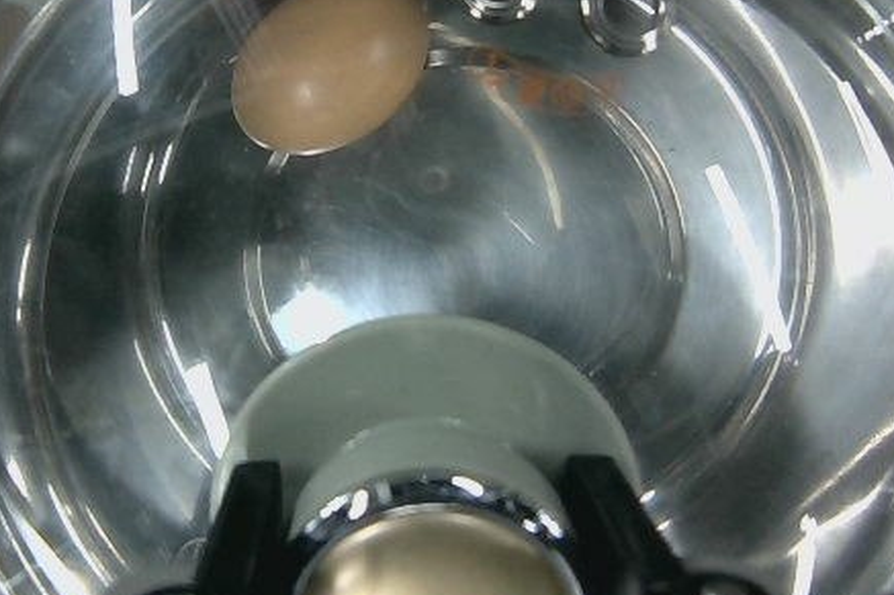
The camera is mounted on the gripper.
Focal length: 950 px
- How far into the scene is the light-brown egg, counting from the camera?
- Looks like 25.1 centimeters.
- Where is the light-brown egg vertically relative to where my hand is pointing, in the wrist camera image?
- 7.7 centimeters up.
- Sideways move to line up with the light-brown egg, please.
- Estimate: 1.8 centimeters left.
